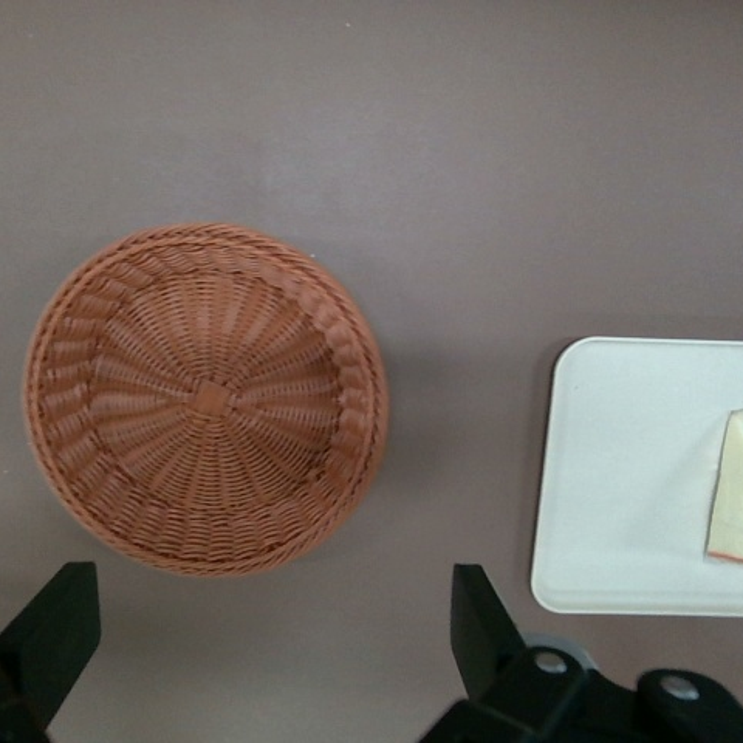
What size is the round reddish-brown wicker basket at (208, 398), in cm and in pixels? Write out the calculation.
Actual size ≈ 29.0 cm
Edges: (25, 400), (387, 400)
Apparent size = 387 − 25 = 362 px
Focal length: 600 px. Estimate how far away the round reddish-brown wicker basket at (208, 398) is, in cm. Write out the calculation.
Distance from the camera = focal length × actual size ÷ apparent size = 600 × 29.0 ÷ 362 = 48.1 cm
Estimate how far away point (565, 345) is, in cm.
52.7
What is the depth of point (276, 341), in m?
0.514
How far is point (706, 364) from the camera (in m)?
0.527
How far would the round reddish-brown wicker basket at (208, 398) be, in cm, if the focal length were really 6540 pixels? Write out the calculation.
Distance from the camera = focal length × actual size ÷ apparent size = 6540 × 29.0 ÷ 362 = 523.9 cm
